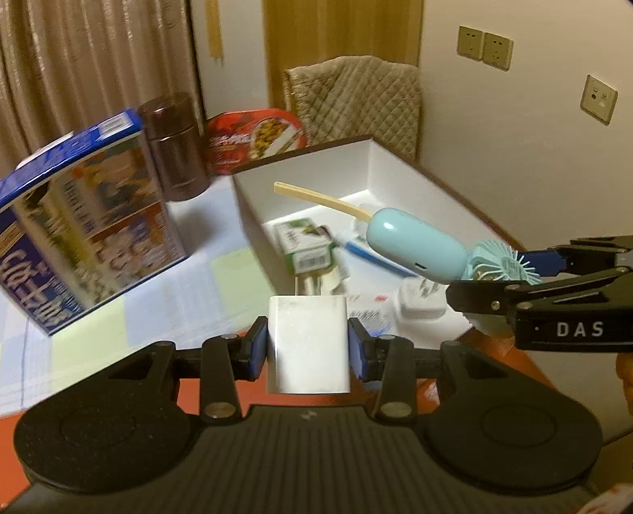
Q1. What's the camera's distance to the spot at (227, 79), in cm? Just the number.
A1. 82.6

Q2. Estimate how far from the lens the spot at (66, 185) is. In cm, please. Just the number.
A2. 24.2

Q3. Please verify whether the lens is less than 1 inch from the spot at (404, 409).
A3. no

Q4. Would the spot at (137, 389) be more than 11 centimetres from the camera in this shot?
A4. no

